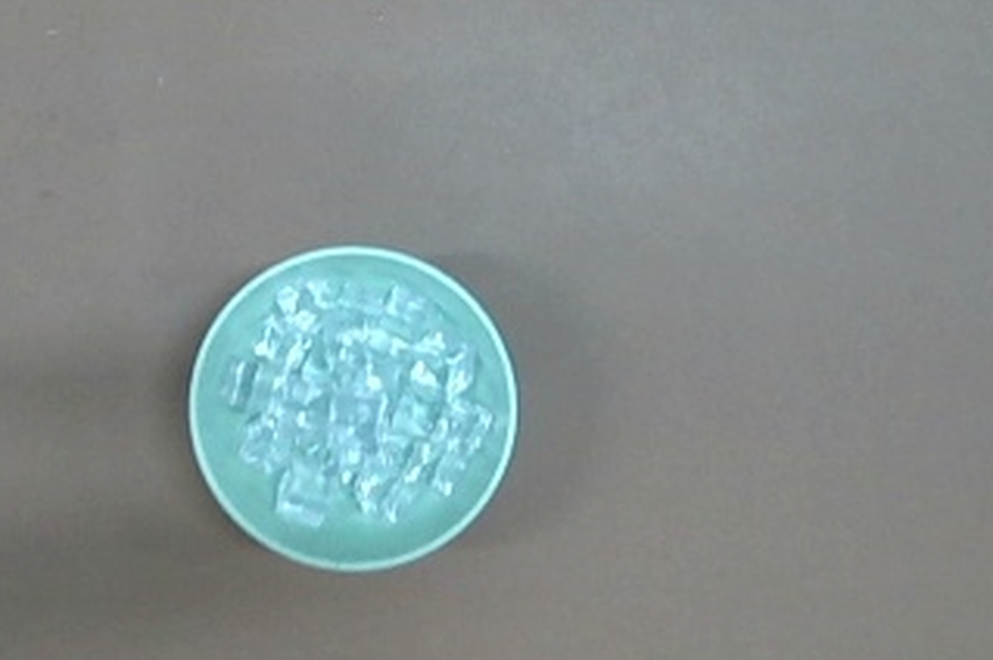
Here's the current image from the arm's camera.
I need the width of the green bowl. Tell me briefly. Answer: Approximately 13.5 centimeters.
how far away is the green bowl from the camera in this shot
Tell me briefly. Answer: 52.3 centimeters from the camera.
